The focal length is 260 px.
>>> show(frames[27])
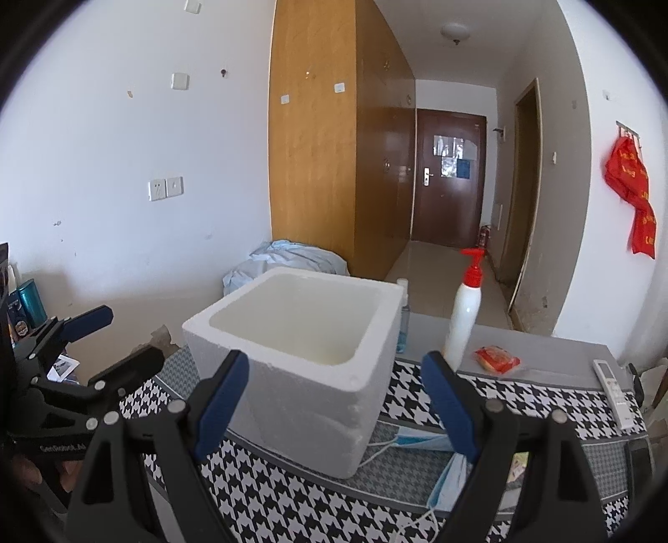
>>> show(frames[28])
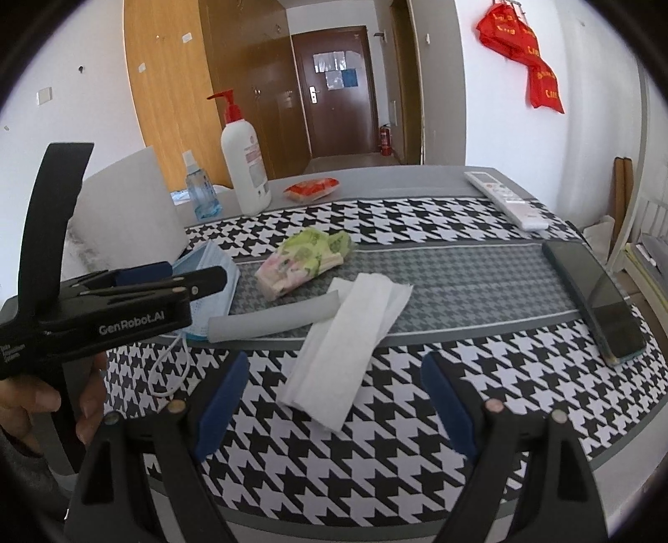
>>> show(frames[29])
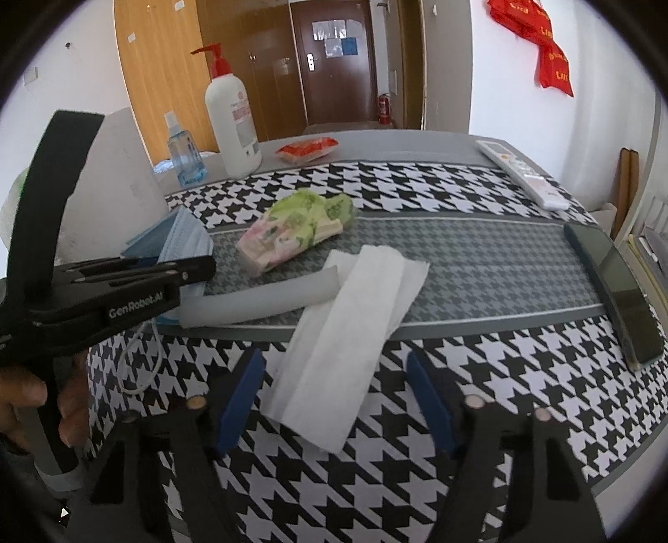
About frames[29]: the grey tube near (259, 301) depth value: 5.8 in
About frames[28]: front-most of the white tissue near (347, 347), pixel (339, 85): the white tissue near (347, 347)
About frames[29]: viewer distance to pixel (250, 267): 6.5 in
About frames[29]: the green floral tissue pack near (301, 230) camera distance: 6.6 in
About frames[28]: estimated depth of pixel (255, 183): 13.2 in
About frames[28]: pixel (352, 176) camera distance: 17.0 in
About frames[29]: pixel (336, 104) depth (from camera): 114.2 in
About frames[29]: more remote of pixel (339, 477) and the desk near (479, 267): the desk near (479, 267)
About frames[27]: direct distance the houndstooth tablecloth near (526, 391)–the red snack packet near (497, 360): 3.1 in
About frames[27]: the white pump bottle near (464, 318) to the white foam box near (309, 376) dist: 9.9 in
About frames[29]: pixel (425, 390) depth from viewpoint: 3.5 in
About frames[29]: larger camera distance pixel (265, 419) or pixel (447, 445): pixel (265, 419)
